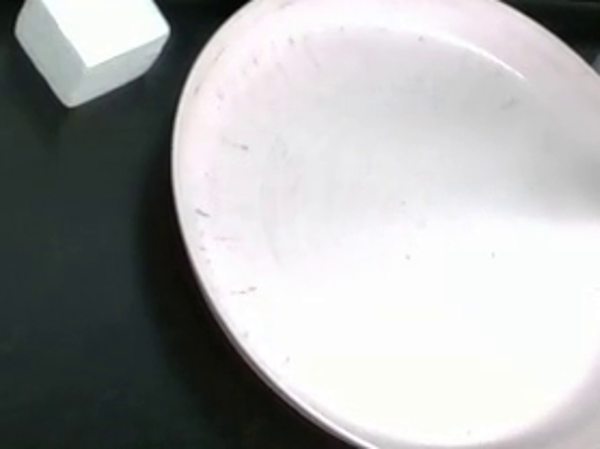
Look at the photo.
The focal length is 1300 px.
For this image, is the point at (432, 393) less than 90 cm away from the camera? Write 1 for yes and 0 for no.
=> 1
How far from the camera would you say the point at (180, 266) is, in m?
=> I'd say 0.413 m.
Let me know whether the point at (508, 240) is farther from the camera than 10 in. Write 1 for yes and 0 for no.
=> 1
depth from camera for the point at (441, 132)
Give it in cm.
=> Around 47.3 cm.
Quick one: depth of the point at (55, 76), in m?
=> Approximately 0.422 m.
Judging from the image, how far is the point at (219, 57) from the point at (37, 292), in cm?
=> That's roughly 10.3 cm.
